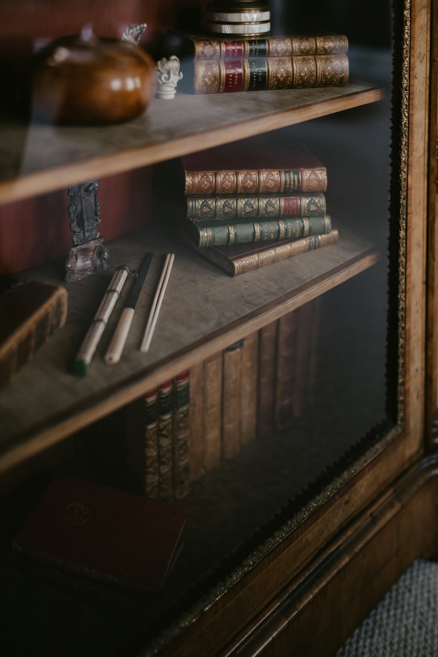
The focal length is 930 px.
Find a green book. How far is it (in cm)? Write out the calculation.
Location: (256, 231)
Edge pixels: (191, 234), (330, 225)
Size in the image = sqrt((330 - 191)^2 + (234 - 225)^2) = 139 px
True size ≈ 18.5 cm
Distance from the camera = focal length * true size / size in the image = 930 * 18.5 / 139 = 123.8 cm
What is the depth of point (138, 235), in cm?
116.8
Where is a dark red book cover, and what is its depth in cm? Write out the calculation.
Location: (103, 534)
Edge pixels: (26, 521), (179, 546)
Size in the image = sqrt((179 - 26)^2 + (546 - 521)^2) = 155 px
True size ≈ 20.0 cm
Distance from the camera = focal length * true size / size in the image = 930 * 20.0 / 155 = 120.0 cm
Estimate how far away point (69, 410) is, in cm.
96.4
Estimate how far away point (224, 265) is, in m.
1.208
